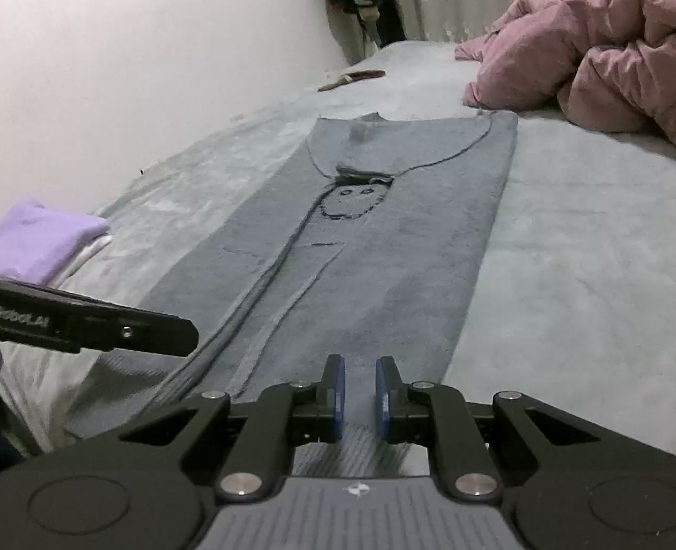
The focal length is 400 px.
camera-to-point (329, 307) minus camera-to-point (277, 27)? approximately -153.3 cm
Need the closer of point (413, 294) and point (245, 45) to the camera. point (413, 294)
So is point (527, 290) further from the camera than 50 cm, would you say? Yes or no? no
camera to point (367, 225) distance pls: approximately 32.4 cm
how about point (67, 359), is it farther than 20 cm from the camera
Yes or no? yes
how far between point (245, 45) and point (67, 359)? approximately 178.9 cm
